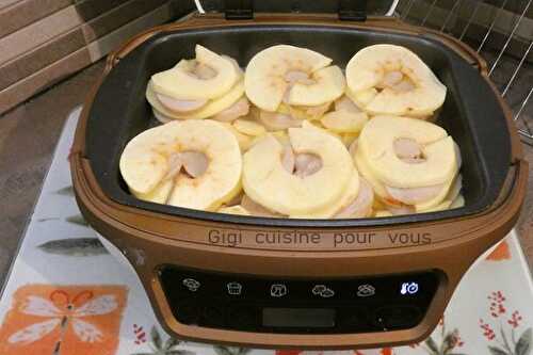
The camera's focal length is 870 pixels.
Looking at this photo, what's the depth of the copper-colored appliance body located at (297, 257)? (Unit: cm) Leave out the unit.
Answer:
54.4
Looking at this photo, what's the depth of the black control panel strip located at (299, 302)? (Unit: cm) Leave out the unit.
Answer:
58.9
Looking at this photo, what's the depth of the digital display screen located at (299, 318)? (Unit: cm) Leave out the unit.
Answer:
60.2
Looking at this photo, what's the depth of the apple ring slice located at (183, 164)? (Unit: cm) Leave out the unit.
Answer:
61.9
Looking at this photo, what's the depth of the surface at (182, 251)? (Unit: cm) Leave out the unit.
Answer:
55.2
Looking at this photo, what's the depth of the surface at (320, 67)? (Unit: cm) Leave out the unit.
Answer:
69.0
